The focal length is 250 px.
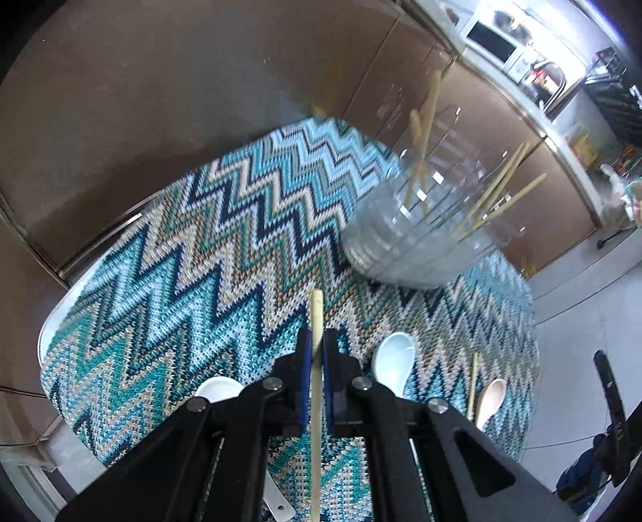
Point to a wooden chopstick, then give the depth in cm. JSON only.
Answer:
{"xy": [316, 317], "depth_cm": 12.7}

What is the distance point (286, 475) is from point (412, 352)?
0.153 meters

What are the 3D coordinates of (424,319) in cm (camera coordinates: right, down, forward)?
(11.9, 5.4, 25.2)

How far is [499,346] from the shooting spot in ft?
0.919

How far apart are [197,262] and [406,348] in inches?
7.79

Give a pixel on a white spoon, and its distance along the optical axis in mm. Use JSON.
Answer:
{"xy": [218, 391], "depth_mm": 143}

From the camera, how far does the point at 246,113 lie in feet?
0.837

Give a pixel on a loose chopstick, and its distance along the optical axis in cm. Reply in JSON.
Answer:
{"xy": [473, 385], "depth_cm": 22.8}

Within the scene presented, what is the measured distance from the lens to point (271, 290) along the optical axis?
0.206 metres

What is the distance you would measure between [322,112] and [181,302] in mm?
397

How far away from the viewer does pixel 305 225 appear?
0.825 feet

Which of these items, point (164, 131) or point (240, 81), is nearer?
point (164, 131)

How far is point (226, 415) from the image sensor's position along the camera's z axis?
65 mm

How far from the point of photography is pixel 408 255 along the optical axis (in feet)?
0.672

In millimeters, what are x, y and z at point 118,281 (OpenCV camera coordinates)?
(-166, 9, 157)

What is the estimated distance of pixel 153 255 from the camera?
0.178 m

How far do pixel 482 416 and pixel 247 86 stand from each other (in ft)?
1.564

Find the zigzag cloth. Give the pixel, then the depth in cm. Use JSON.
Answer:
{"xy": [180, 257], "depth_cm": 18.8}

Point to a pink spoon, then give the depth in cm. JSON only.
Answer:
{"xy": [487, 401], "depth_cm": 21.6}

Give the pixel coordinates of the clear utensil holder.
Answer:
[417, 241]

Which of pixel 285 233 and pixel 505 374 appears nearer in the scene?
pixel 285 233

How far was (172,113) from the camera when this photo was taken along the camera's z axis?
17.2cm
